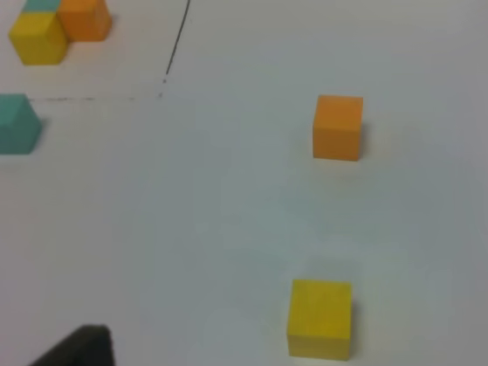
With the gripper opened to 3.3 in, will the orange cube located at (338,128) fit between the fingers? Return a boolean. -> True
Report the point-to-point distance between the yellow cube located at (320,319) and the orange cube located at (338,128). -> Approx. 6.4 in.
